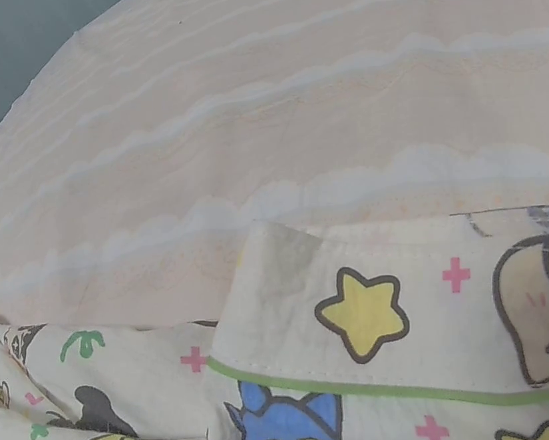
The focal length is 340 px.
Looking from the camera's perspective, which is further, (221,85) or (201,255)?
(221,85)

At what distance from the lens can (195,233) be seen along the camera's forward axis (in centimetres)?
13.6

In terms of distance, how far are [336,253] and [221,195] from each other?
0.066m

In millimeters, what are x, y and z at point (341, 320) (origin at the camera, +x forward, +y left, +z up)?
(80, -15, -24)

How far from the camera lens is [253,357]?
0.273 ft

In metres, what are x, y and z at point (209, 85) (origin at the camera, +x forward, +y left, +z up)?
(0.221, 0.043, 0.082)

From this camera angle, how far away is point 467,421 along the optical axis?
0.059 meters

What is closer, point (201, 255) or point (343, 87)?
point (201, 255)

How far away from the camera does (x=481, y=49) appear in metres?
0.129

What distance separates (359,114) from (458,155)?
4.5 cm

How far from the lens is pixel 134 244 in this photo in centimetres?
15.4

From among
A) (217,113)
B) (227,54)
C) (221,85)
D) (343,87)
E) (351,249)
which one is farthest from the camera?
(227,54)

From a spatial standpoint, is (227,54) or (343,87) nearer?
(343,87)

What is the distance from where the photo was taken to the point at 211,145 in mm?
171

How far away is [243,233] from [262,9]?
0.237m

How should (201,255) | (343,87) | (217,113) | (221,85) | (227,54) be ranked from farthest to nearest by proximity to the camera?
(227,54)
(221,85)
(217,113)
(343,87)
(201,255)

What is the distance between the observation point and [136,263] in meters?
0.146

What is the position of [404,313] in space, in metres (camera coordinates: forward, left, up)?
(0.074, -0.029, -0.022)

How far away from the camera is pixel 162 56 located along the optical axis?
324mm

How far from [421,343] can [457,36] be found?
14.8cm

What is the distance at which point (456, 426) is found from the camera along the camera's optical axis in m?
0.059

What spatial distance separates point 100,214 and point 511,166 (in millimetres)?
190

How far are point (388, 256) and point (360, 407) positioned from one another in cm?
3.8
